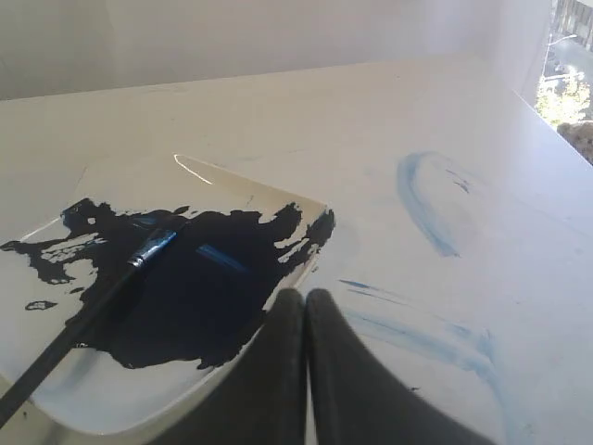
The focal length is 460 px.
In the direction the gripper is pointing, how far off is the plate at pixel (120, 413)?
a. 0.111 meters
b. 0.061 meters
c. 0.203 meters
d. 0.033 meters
a.

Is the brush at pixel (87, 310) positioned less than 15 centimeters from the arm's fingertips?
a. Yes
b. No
b.

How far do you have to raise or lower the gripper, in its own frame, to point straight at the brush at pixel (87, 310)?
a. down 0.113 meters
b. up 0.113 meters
a.

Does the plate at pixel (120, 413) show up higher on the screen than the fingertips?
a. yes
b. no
b.

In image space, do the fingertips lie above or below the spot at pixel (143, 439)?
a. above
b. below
a.

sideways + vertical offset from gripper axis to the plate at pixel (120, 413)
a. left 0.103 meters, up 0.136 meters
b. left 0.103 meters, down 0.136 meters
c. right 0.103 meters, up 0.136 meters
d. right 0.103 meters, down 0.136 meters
b.

